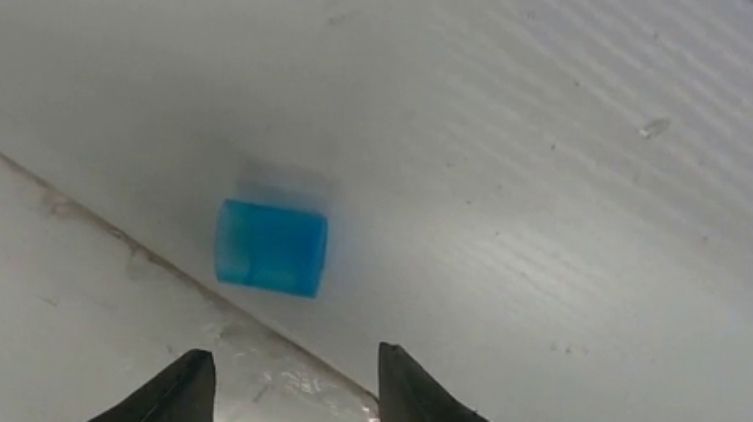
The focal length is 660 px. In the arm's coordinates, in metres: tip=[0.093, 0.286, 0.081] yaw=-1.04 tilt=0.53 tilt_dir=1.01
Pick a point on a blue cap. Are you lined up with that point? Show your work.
Blue cap: at (269, 246)
Spot straight below the gripper: (352, 263)
Offset right in the image ~ -0.023 m
Offset up in the image ~ 0.006 m
Image right, in the arm's axes = (cos(yaw), sin(yaw)) = (cos(-1.04), sin(-1.04)) = (0.506, -0.862)
Image up, in the arm's axes = (-sin(yaw), cos(yaw)) = (0.862, 0.506)
Move = offset right * image right + offset up * image up = -0.023 * (0.506, -0.862) + 0.006 * (0.862, 0.506) = (-0.006, 0.023) m
New position = tip + move = (0.093, 0.286) + (-0.006, 0.023) = (0.087, 0.309) m
Distance to move = sqrt((-0.006)**2 + 0.023**2) = 0.024 m
Lined up (within 0.02 m)? 0.024 >= 0.02, so no
